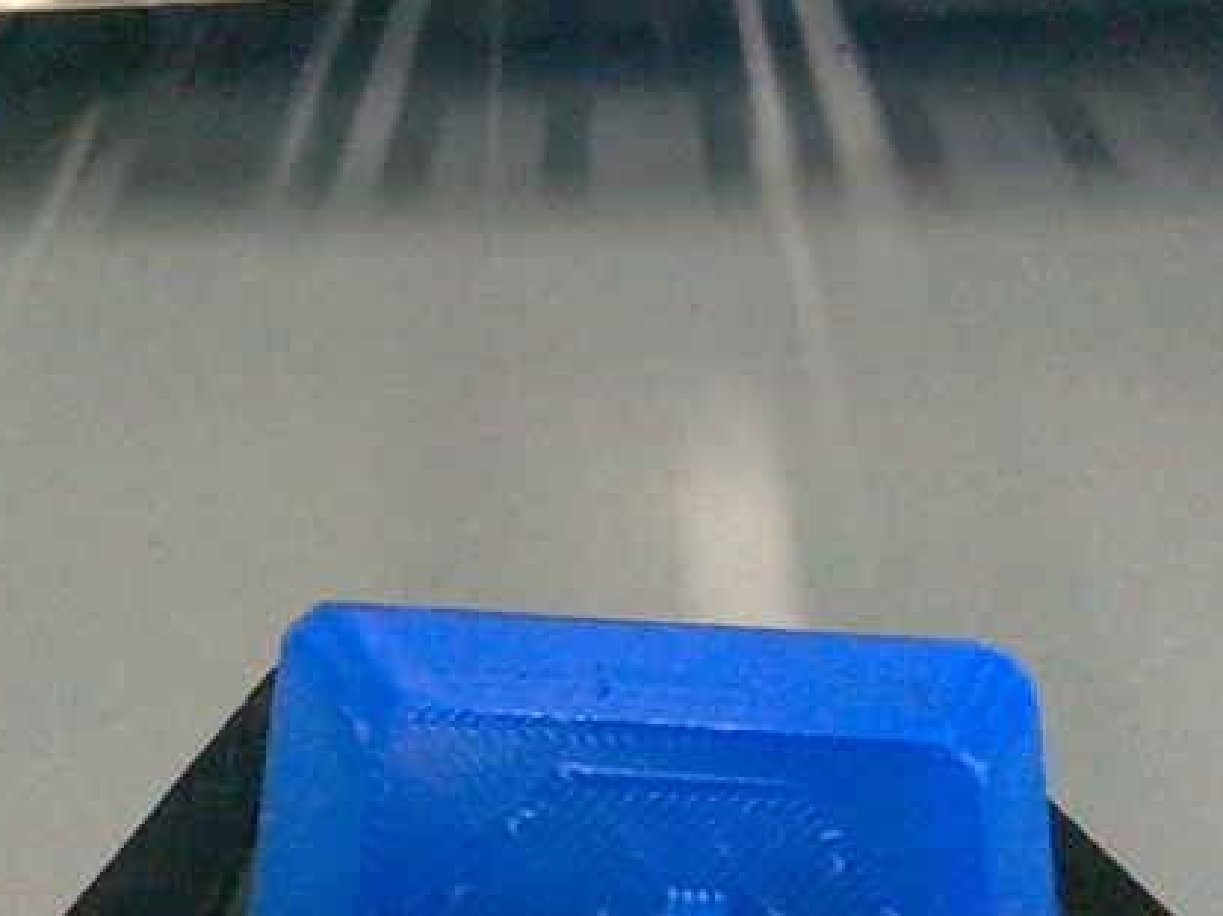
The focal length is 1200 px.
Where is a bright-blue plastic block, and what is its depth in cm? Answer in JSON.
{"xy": [568, 849], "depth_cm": 6.3}
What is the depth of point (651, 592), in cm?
84.3
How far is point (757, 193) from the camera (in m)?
1.198
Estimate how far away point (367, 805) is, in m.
0.063
